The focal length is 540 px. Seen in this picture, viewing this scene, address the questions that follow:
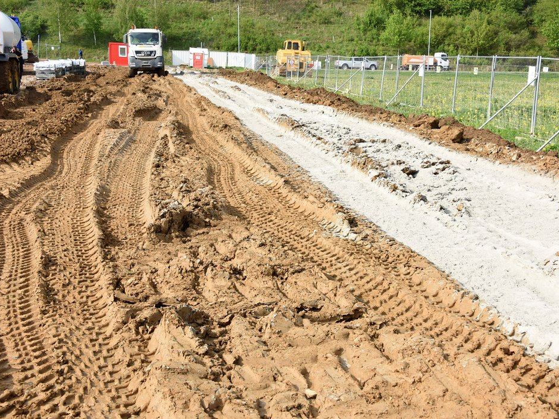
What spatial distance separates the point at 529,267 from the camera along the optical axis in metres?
5.94

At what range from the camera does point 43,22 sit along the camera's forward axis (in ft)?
232

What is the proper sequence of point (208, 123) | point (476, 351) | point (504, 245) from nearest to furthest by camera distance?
point (476, 351)
point (504, 245)
point (208, 123)

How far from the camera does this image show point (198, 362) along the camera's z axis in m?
4.09

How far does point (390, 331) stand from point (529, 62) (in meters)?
10.8

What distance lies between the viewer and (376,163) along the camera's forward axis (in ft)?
34.5

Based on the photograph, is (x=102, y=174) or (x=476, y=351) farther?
(x=102, y=174)

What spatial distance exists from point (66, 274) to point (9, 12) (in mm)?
81836

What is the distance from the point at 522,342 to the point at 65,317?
3.96 meters

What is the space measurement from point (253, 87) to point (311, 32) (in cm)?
5088

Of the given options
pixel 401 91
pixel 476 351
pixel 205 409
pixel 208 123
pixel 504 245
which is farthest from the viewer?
pixel 401 91

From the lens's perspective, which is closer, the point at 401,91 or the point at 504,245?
the point at 504,245

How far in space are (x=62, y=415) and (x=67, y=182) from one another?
6.27 m

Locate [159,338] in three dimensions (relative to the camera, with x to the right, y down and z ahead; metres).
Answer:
(-0.99, 1.07, 4.45)

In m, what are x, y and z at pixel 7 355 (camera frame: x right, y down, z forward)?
(-2.11, 1.14, 4.16)

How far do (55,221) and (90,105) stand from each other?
11.7 metres

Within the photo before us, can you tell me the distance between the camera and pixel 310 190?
355 inches

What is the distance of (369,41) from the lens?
71.8 m

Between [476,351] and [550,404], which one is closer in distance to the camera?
[550,404]

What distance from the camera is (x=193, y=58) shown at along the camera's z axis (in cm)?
5619

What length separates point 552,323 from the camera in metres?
4.80

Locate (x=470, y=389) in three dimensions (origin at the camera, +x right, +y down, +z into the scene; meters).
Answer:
(1.35, 1.28, 3.83)

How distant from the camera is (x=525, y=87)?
42.1 feet
